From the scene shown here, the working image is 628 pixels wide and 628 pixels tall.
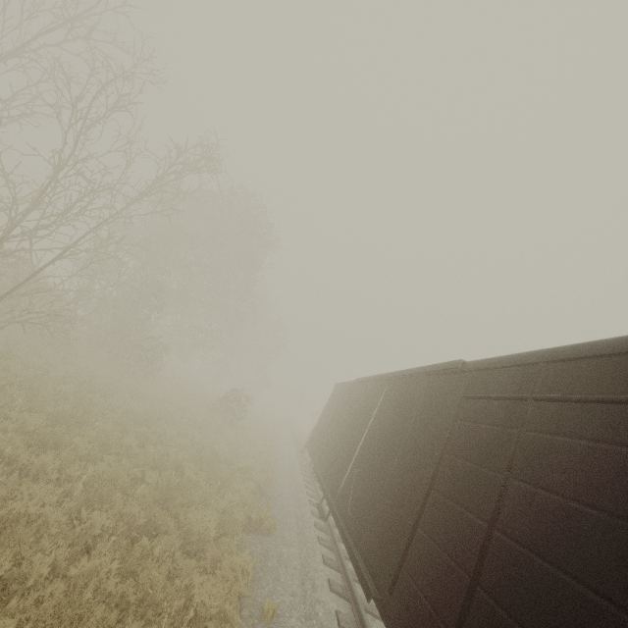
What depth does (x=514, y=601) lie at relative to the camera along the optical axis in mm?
2553

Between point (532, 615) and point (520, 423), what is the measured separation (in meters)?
1.62

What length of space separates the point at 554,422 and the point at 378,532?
11.4ft

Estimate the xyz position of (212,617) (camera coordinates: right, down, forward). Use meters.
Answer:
(-1.46, 4.35, 4.50)

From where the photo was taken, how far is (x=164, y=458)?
29.1 ft

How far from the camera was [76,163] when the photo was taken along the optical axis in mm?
9289

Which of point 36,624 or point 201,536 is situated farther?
point 201,536

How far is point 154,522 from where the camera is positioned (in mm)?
6020

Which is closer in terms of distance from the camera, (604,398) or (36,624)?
(604,398)

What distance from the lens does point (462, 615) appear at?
2.88 meters

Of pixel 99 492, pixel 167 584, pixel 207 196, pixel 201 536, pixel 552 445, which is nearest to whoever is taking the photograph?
pixel 552 445

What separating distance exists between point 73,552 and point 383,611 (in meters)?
4.36

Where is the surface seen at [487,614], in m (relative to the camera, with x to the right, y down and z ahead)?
(1.49, 2.59, 2.71)

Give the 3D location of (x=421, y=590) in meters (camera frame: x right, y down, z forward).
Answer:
(1.22, 3.14, 3.57)

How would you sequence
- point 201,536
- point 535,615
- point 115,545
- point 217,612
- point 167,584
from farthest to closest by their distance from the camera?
point 201,536 > point 115,545 > point 217,612 > point 167,584 > point 535,615

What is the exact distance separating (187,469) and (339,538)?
4986 mm

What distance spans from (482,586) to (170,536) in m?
5.15

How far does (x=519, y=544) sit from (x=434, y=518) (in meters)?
1.39

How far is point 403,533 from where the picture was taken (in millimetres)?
4445

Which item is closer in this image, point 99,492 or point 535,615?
point 535,615

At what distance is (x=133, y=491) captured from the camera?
6.90 meters

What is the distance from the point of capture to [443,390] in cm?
553

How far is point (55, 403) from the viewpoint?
29.2 feet
